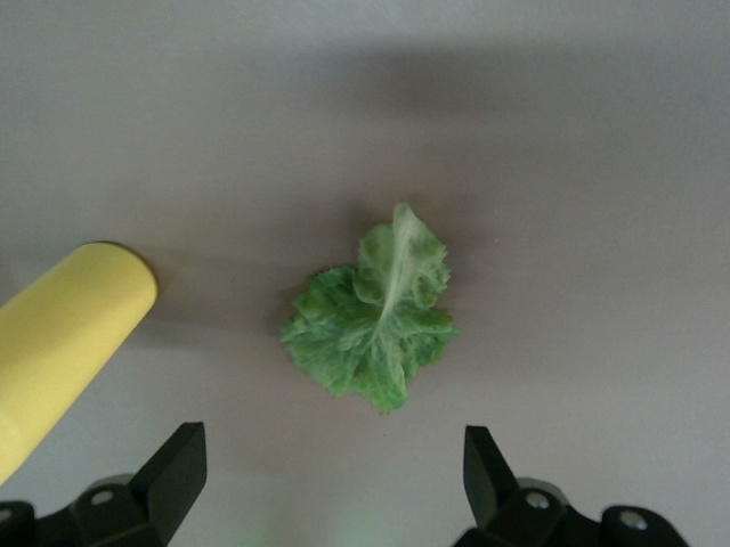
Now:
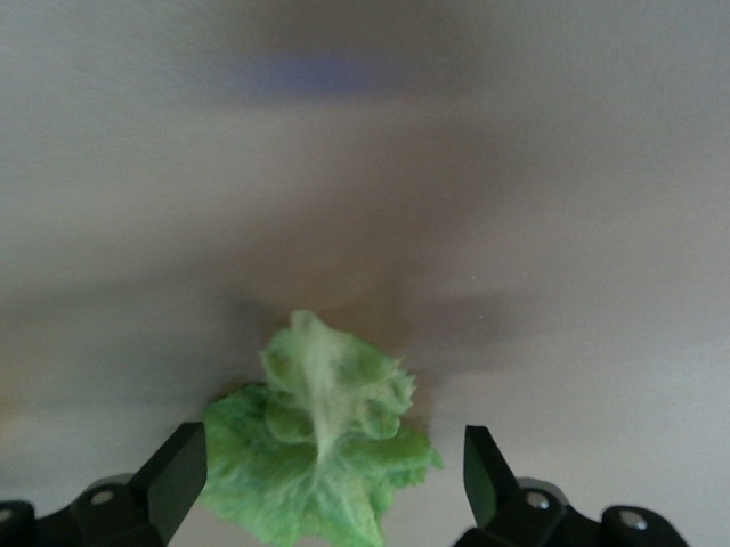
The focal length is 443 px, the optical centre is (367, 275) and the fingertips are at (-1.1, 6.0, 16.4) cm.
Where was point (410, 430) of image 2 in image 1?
[439, 313]
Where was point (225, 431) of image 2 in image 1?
[320, 295]
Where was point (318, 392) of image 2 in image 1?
[399, 257]
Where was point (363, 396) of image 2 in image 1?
[420, 271]
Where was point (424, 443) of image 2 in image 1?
[448, 319]
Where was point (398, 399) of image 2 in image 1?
[439, 281]
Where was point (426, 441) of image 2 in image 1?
[449, 318]
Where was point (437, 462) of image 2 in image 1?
[455, 333]
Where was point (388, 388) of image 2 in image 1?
[434, 272]
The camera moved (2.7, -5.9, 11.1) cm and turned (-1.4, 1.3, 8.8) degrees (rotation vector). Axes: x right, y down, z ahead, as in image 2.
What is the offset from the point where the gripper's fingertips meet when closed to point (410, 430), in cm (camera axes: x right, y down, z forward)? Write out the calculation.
Same point in image 1: (439, 313)
Lens distortion: small
Corrected for the turn = (439, 313) rotated by (1.4, -1.3, -8.8) degrees = (433, 291)
Parallax in y = 291 − 430 = -139 px
Pixels from centre = 291 − 275 = 16 px
Depth = (focal length × move down − pixels from centre × move ahead) / parallax = (443 × (-5.9) − 16 × 11.1) / (-139) = (-2613.7 − 177.6) / (-139) = -2791.3 / (-139) = 20.1 cm
Right of the camera = (x − centre x) × depth / focal length = (410 − 367) × 20.1 / 443 = 2.0 cm
Down from the camera = (y − centre y) × depth / focal length = (430 − 275) × 20.1 / 443 = 7.0 cm
From the fingertips = (right, down, depth) − fingertips = (2.0, 7.0, 20.1) − (-1.1, 6.0, 16.4) = (3.1, 1.0, 3.7) cm
Between the fingers? no
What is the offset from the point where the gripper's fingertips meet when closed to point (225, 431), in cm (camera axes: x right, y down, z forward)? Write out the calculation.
Same point in image 1: (320, 295)
Lens distortion: small
Corrected for the turn = (320, 295) rotated by (1.4, -1.3, -8.8) degrees = (313, 292)
Parallax in y = 292 − 431 = -139 px
Pixels from centre = 292 − 275 = 17 px
Depth = (focal length × move down − pixels from centre × move ahead) / parallax = (443 × (-5.9) − 17 × 11.1) / (-139) = (-2613.7 − 188.7) / (-139) = -2802.4 / (-139) = 20.2 cm
Right of the camera = (x − centre x) × depth / focal length = (225 − 367) × 20.2 / 443 = -6.5 cm
Down from the camera = (y − centre y) × depth / focal length = (431 − 275) × 20.2 / 443 = 7.1 cm
From the fingertips = (right, down, depth) − fingertips = (-6.5, 7.1, 20.2) − (-1.1, 6.0, 16.4) = (-5.4, 1.1, 3.8) cm
Between the fingers? no
